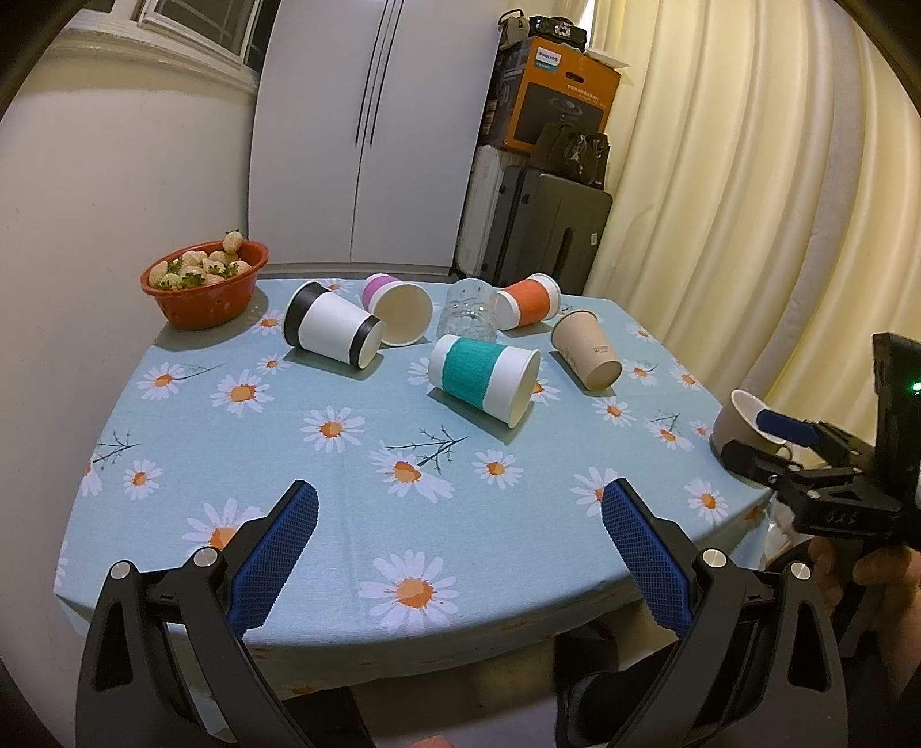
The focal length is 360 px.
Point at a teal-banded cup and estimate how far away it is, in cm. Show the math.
Location: (494, 377)
Opposite edges: (476, 407), (488, 342)
Size in the image = √((488 − 476)² + (407 − 342)²) = 66 px
Real size ≈ 6.0 cm
Depth = focal length × real size / size in the image = 360 × 6.0 / 66 = 32.7 cm
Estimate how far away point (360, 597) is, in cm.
18.6
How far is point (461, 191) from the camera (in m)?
1.511
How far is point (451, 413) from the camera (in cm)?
34.0
